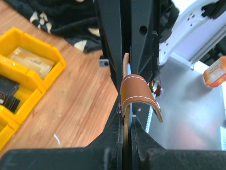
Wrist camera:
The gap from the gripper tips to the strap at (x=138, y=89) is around 4.9 centimetres.
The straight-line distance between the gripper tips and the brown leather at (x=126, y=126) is 3.8 centimetres.
